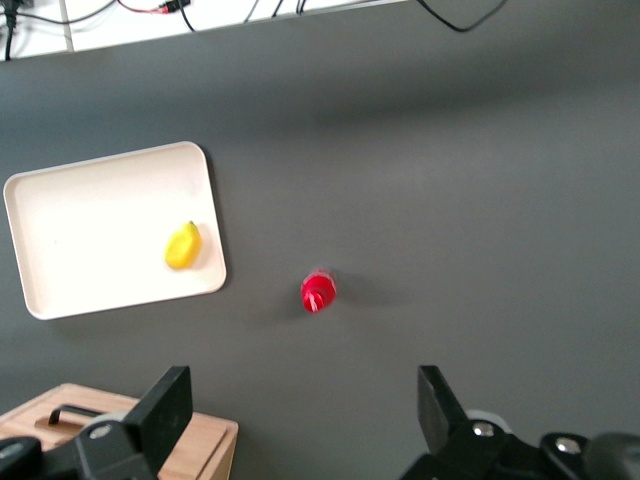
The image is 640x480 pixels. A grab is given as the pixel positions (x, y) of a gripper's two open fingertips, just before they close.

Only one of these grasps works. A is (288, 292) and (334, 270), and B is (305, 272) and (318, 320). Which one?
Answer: B

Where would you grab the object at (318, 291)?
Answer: [[293, 301], [340, 287]]

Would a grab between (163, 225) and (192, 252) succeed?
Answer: No

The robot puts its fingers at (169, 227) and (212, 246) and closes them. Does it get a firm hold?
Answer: Yes

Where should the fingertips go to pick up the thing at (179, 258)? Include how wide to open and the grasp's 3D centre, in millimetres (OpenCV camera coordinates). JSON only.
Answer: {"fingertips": [[186, 219], [189, 270]], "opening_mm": 90, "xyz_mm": [-239, 8, 674]}

